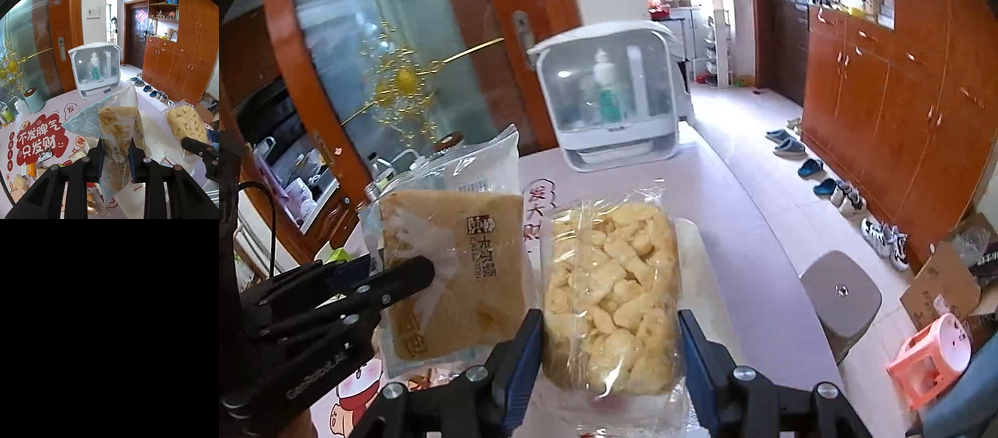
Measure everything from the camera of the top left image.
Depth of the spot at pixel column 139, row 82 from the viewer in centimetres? 207.4 centimetres
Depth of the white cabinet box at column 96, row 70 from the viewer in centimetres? 52.8 centimetres
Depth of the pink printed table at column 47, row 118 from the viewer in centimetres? 49.7 centimetres
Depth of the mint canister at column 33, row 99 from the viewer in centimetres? 48.5 centimetres
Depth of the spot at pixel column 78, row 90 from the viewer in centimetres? 54.6 centimetres
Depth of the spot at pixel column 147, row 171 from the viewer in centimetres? 6.7 centimetres
